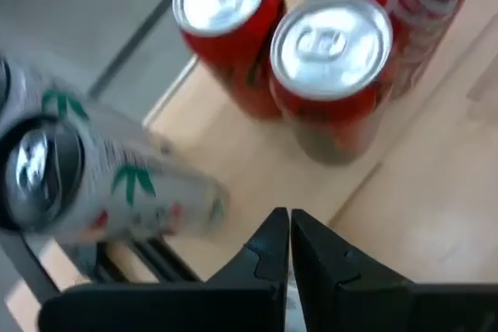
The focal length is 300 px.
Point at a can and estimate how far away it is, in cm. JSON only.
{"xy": [331, 45], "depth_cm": 13.4}
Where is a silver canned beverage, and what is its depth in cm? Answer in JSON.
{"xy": [81, 187], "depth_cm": 11.7}
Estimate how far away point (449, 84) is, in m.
0.28
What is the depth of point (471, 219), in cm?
25.2
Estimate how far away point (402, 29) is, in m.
0.15
